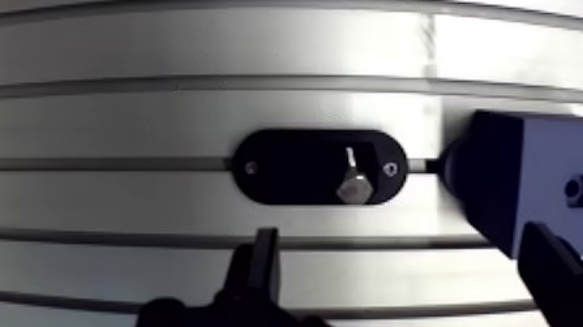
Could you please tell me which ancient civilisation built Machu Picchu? Machu Picchu was built by the Inca civilisation.
Sanity check: how long is the black oval holder at <318, 167> really? Reply in plain English. The object referred to as the black oval holder at <318, 167> is roughly 0.107m long.
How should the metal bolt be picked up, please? Grip it gently by its head.
the black oval holder at <318, 167>, width
Reply in plain English. Edge to edge, the black oval holder at <318, 167> spans 0.044m.
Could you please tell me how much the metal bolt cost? Sorry, I can't tell its price from a photo.
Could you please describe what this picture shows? A black, rounded plate with a metal bolt on it sits on a silvery grooved surface, with a dark blue block-like object to the right and dark gripper parts at the lower edge.
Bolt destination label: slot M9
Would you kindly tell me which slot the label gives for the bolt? The label gives slot M9.
